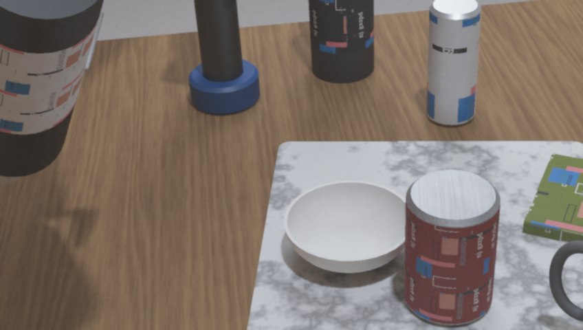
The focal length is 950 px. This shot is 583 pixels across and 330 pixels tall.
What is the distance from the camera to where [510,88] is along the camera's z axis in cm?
109.4

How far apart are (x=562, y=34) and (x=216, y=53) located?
1.478 feet

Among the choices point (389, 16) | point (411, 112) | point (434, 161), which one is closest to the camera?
point (434, 161)

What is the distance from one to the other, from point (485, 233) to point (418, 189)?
63 mm

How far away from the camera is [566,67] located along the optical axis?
3.694ft

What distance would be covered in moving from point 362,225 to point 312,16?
0.312 meters

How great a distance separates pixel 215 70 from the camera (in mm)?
1064

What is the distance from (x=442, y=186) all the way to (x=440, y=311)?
103 millimetres

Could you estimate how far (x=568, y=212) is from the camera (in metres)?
0.875

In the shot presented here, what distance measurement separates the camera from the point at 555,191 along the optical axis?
903 millimetres

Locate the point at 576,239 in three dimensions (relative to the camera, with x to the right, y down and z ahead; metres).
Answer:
(0.256, 0.067, 0.854)

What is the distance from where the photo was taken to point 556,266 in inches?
28.80

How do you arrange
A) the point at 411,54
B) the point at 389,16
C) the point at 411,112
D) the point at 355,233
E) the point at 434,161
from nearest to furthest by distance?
the point at 355,233 < the point at 434,161 < the point at 411,112 < the point at 411,54 < the point at 389,16

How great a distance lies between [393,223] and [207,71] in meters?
0.315

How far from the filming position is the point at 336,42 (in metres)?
1.095

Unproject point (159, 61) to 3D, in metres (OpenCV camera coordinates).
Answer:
(-0.167, -0.130, 1.197)

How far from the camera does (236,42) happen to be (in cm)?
105.5

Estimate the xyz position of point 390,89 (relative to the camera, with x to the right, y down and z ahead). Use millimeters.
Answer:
(116, -89, 1108)

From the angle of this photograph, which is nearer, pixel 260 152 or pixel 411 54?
pixel 260 152

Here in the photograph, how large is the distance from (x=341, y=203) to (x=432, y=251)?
17.5cm

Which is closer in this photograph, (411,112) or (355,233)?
(355,233)

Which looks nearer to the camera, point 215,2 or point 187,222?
point 187,222

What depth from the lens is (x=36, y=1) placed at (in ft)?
1.884
